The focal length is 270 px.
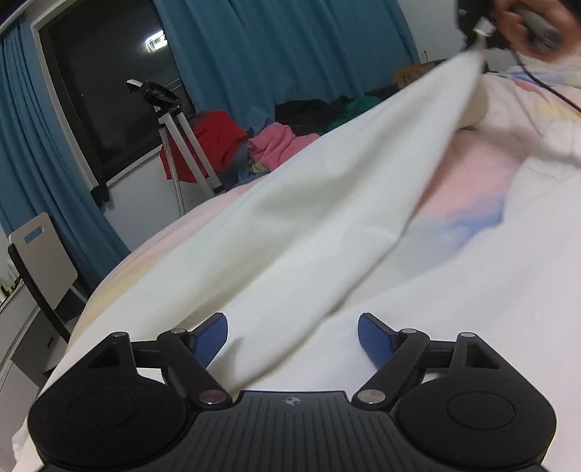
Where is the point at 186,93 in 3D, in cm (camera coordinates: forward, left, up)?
(132.7, 64.4, 94.1)

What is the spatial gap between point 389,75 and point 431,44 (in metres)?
0.473

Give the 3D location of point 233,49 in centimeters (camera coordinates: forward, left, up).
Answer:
(127.5, 36.5, 121.7)

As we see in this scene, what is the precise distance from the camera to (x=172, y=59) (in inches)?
50.02

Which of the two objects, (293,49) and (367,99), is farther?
(293,49)

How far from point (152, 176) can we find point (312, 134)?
3.234ft

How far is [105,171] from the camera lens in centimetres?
142.2

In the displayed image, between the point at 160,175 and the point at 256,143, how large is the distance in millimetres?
649

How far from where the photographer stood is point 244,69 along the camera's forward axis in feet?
4.425

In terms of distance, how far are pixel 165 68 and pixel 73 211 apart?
41.91 inches

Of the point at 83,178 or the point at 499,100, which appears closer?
the point at 499,100

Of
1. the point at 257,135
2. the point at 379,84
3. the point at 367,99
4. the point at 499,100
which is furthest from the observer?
the point at 379,84

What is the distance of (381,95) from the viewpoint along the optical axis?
1.586m

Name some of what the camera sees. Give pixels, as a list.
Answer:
- pastel bedcover [508,261]
- white garment [290,218]
- chair [43,253]
- metal stand [189,145]

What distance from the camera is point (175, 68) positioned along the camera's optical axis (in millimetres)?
1302

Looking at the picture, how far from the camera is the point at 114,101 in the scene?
127.8cm

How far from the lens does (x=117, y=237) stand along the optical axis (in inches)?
58.14

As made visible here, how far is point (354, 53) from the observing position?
1487mm
